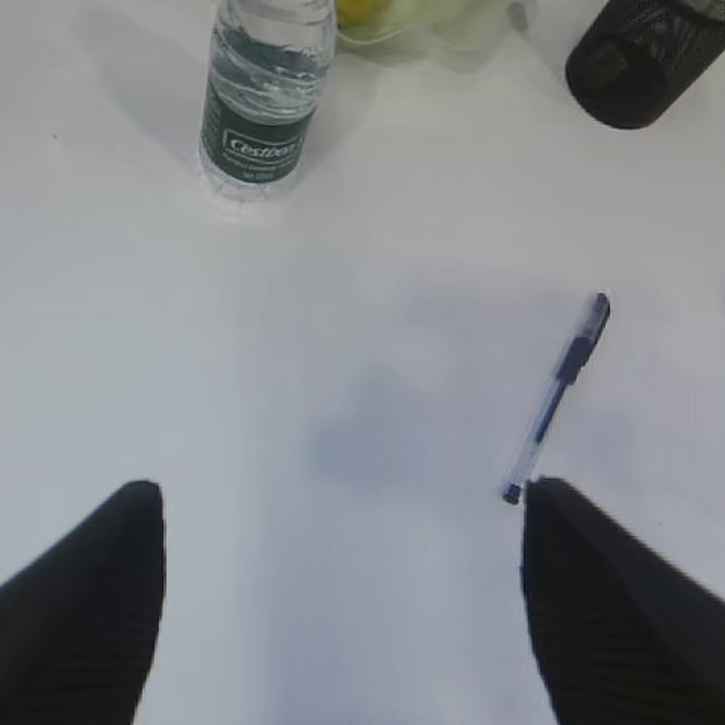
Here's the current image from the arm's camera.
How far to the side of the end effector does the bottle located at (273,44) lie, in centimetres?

Left 3.0cm.

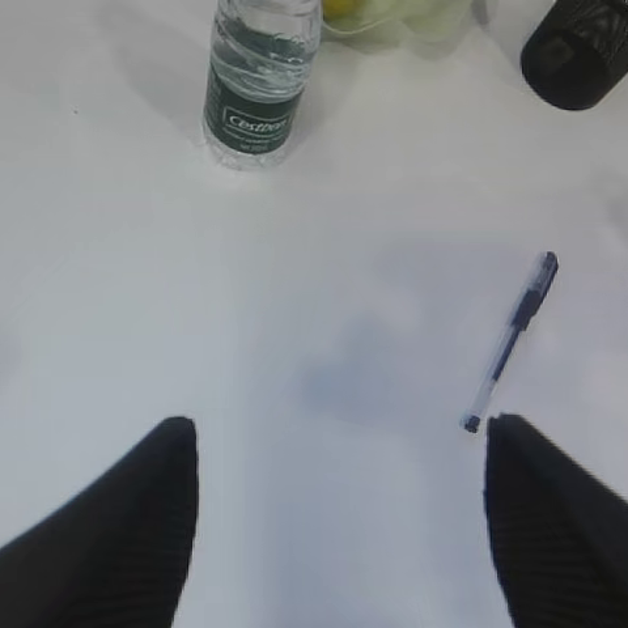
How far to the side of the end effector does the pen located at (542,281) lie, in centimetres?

Right 14.5cm.

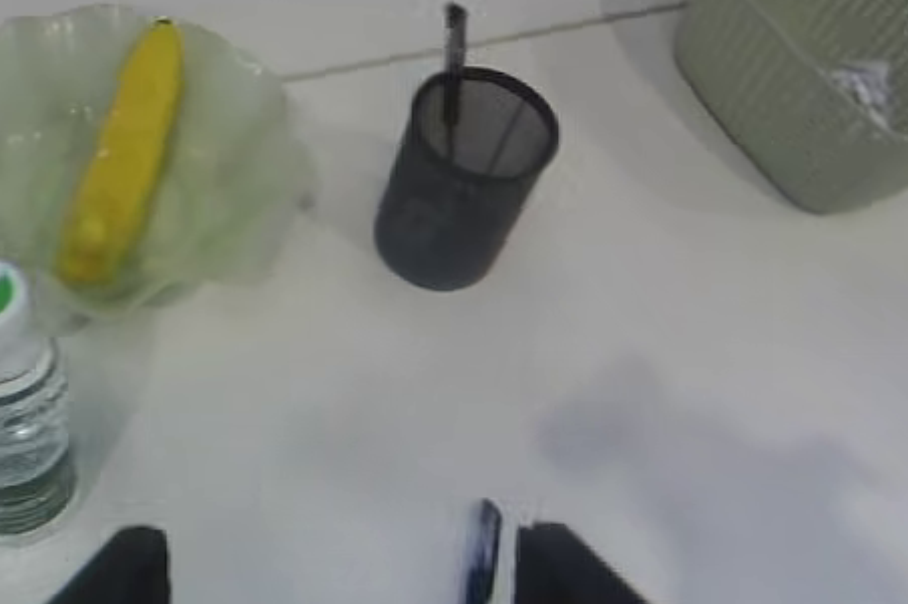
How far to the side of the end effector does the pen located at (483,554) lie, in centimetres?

Right 7.4cm.

